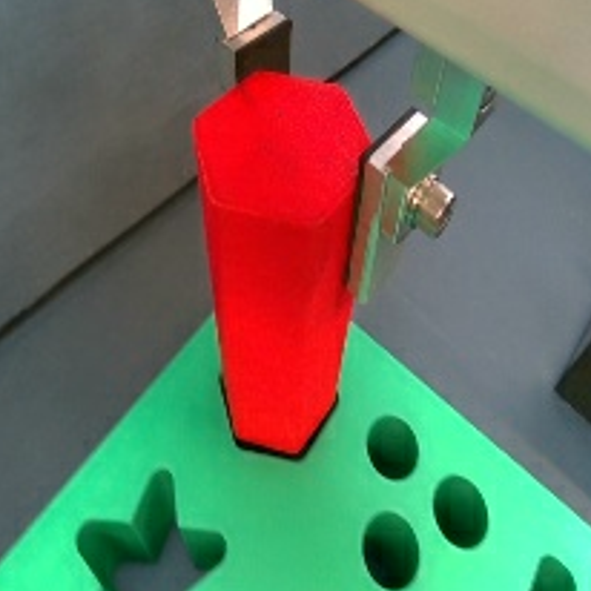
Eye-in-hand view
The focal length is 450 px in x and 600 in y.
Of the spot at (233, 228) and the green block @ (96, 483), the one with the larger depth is the green block @ (96, 483).
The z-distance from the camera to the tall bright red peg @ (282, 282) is 116 millimetres.
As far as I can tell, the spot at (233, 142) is 116 millimetres from the camera.
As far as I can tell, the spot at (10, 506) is 214 millimetres from the camera.
